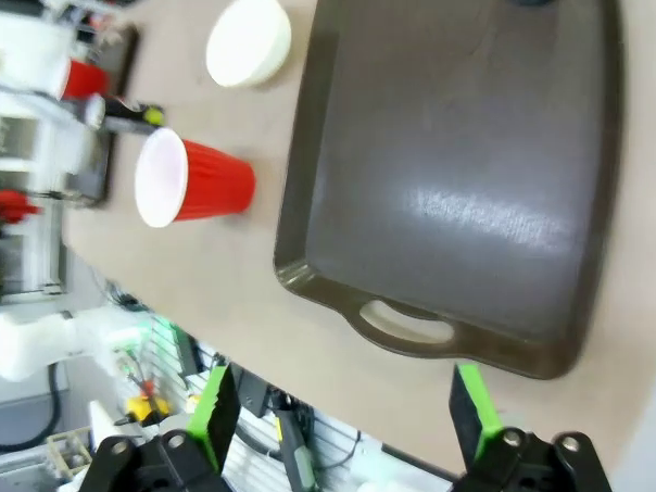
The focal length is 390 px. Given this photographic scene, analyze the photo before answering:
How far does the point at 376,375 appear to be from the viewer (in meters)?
0.354

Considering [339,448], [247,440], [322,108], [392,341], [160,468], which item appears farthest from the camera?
[247,440]

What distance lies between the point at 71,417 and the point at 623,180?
538.0cm

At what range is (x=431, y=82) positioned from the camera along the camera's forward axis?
31.0 cm

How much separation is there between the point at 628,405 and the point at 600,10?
1.013 feet

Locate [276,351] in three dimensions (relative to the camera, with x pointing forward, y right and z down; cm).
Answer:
(43.0, -5.8, 11.8)

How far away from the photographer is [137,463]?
0.082 m

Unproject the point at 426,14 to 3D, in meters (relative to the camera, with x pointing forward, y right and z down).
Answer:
(0.308, 0.087, -0.211)

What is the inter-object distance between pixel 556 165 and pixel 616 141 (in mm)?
51

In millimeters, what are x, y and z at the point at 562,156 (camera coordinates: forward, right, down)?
(250, 172, -67)

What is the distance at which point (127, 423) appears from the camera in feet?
2.707

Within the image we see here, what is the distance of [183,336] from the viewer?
30.57 inches

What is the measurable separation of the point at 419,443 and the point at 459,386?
0.822ft

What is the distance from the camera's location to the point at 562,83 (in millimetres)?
245

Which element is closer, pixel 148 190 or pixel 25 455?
pixel 148 190

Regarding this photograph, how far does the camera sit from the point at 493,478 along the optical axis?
7.5 centimetres

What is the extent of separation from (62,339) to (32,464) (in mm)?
3958

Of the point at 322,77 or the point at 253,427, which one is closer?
the point at 322,77

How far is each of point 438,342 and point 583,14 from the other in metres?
0.296

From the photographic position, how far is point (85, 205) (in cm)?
74.0

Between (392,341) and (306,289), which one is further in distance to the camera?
(306,289)

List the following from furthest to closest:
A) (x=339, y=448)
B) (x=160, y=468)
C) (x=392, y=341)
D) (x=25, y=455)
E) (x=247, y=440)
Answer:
(x=25, y=455), (x=247, y=440), (x=339, y=448), (x=392, y=341), (x=160, y=468)

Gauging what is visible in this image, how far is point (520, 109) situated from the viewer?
267 millimetres
